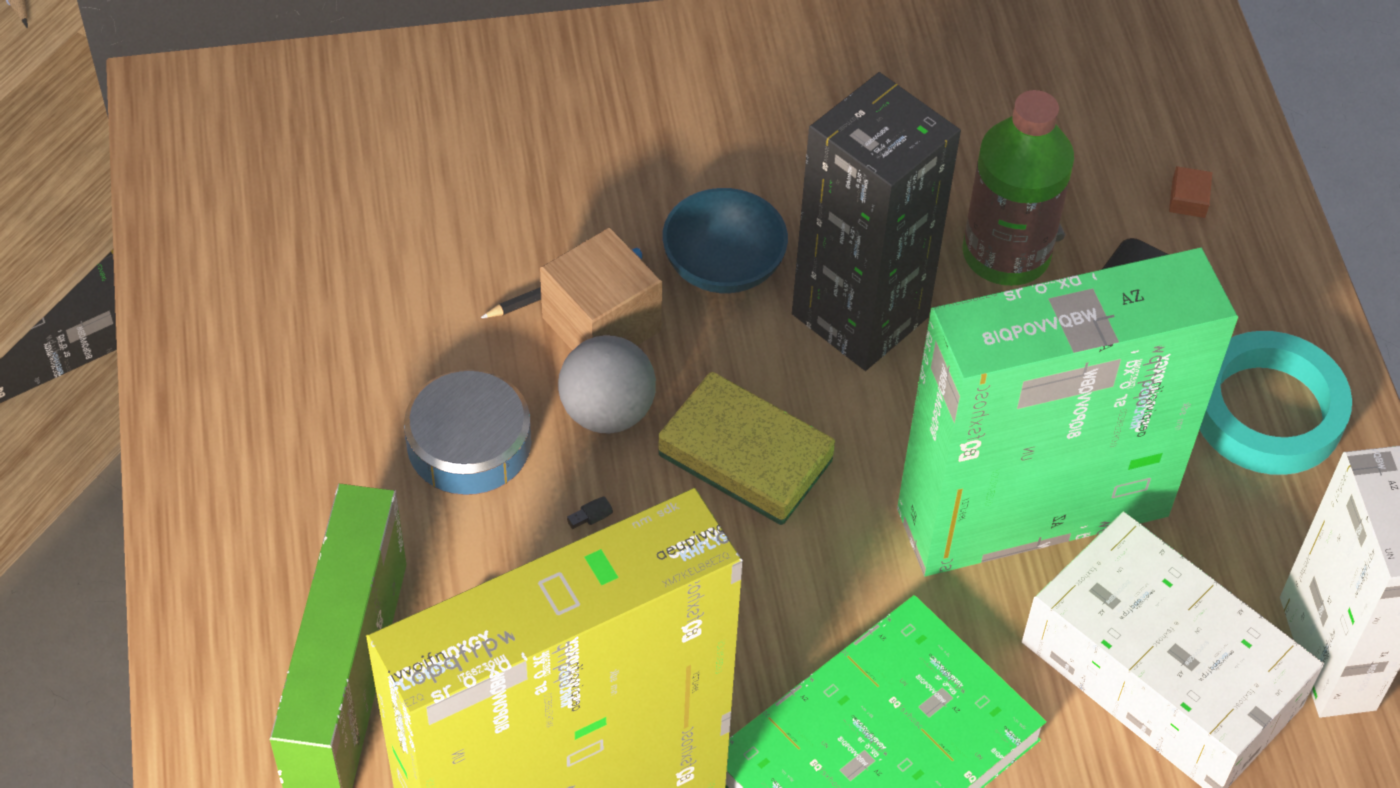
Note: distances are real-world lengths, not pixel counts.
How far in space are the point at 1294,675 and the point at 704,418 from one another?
1.392 ft

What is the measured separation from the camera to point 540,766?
4.306ft

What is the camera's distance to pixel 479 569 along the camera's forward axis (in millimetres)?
1598

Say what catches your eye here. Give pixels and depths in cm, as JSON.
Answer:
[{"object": "plug", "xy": [590, 513], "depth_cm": 161.2}, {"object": "sponge", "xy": [746, 447], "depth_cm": 162.9}]

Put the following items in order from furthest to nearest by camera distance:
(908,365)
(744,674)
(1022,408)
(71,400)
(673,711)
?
(71,400) → (908,365) → (744,674) → (1022,408) → (673,711)

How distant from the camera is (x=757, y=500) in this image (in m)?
1.62

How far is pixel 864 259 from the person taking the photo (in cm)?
160.8

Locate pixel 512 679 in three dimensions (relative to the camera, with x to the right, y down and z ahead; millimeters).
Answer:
(-95, 144, 1219)

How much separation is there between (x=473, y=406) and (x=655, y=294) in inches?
5.94

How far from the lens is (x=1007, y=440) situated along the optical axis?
4.885 ft

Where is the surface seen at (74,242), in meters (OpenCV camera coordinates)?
(-0.629, -0.152, 2.420)

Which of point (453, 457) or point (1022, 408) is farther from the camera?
point (453, 457)

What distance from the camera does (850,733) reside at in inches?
59.32

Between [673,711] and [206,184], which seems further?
[206,184]

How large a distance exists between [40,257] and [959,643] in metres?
1.23

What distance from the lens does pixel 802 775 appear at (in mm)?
1489

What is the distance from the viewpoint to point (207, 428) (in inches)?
65.25

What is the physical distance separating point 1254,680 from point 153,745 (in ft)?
2.27
